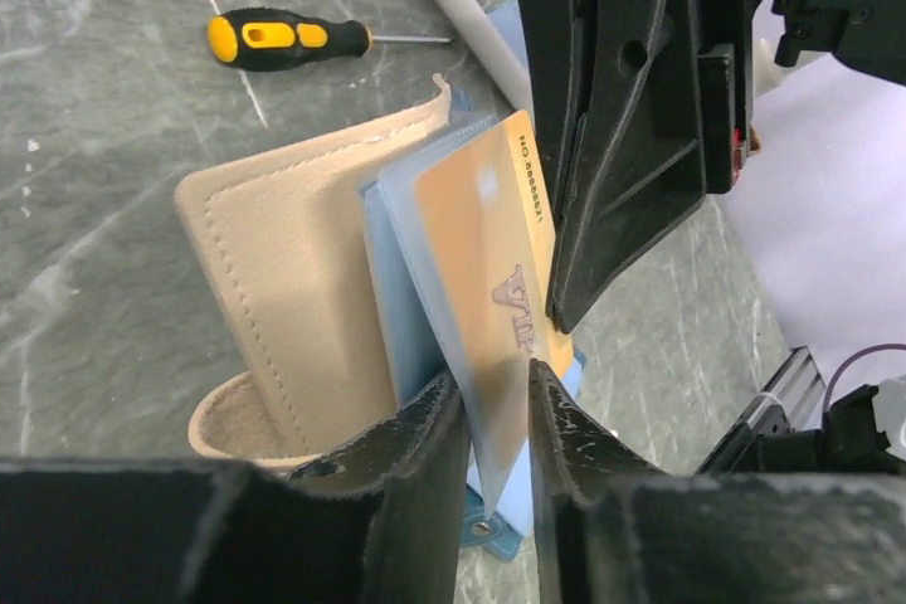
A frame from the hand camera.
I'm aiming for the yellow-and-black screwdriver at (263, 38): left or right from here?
Left!
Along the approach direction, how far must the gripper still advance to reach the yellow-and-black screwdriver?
It's 20.2 cm.
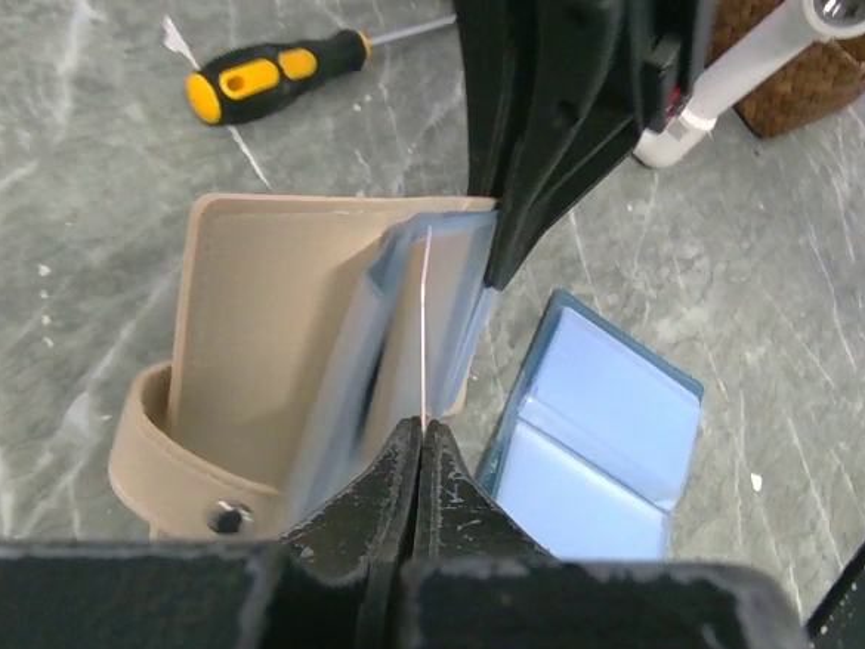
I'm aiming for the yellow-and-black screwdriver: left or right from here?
Left!
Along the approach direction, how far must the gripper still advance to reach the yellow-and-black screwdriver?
It's 19.7 cm.
